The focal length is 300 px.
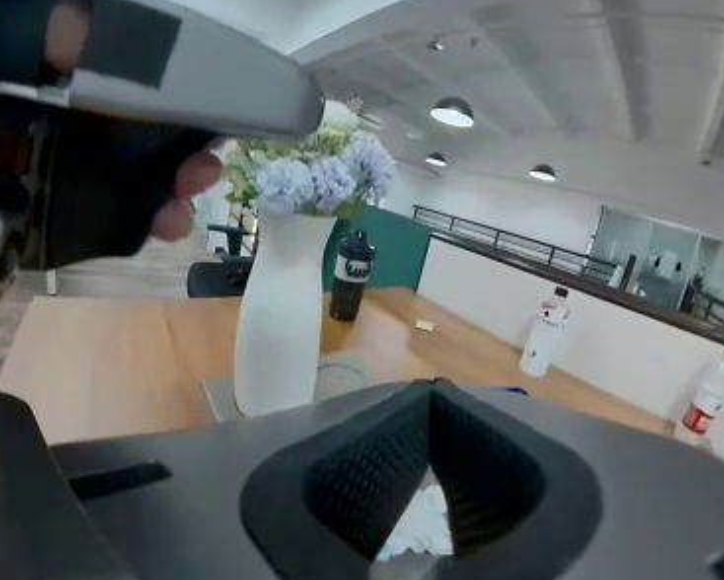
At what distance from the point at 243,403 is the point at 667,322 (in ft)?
2.62

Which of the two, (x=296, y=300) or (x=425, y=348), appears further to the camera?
(x=425, y=348)

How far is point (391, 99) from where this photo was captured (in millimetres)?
6021

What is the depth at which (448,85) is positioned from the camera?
453.2cm

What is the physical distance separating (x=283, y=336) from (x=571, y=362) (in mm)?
702

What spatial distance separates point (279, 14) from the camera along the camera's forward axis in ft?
7.95

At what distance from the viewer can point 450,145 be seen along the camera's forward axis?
21.685 ft

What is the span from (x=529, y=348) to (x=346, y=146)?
599 millimetres

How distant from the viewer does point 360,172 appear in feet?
0.83

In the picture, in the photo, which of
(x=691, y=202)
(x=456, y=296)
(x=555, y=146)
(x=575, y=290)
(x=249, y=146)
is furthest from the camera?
(x=555, y=146)

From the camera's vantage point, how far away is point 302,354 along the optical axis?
1.011 feet

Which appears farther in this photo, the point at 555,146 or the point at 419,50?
the point at 555,146

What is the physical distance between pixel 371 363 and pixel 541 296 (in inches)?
18.41

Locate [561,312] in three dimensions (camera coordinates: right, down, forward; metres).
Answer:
(0.411, 0.060, 0.544)

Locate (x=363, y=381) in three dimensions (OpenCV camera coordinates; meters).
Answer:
(0.001, 0.135, 0.445)

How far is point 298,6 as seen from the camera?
240.2 cm

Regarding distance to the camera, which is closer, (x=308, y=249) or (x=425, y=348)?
(x=308, y=249)

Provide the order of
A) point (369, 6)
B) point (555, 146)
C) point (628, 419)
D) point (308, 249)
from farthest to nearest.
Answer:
1. point (555, 146)
2. point (369, 6)
3. point (628, 419)
4. point (308, 249)

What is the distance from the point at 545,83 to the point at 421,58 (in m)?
2.04

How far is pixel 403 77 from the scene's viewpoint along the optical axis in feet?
15.75

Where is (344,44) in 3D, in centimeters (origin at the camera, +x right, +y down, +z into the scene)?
(-22.1, -182.8, 185.0)

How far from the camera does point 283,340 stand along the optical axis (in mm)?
296

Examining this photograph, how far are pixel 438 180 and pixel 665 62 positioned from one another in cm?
557.6
